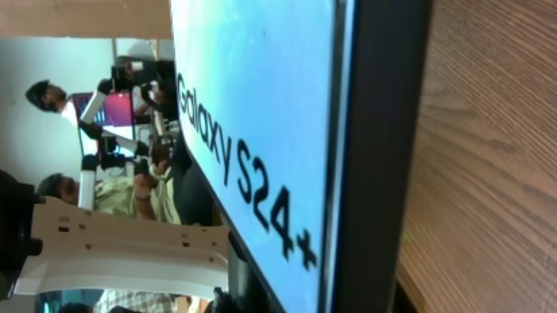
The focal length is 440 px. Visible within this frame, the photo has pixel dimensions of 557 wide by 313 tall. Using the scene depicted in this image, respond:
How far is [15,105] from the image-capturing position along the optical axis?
345.6cm

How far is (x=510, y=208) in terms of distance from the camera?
32.1 centimetres

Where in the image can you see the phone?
(266, 126)

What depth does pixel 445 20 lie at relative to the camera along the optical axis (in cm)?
36.8

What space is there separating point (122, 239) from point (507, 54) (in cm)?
32.4

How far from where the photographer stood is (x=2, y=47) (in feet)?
10.860

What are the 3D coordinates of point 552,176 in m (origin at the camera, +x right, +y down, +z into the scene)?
(0.177, 0.013, 0.288)

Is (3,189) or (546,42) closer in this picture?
(546,42)

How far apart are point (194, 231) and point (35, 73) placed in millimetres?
3609

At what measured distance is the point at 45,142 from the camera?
3.591 metres

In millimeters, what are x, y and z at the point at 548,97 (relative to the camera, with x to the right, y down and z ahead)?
(173, -38, 287)

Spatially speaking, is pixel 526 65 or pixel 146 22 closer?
pixel 526 65

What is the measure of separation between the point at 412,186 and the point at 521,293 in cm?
13.8

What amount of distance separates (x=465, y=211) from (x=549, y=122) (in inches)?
4.00

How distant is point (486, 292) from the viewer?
34.6cm

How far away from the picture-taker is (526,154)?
0.305 m

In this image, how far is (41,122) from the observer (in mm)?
3534

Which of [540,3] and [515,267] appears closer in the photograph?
[540,3]
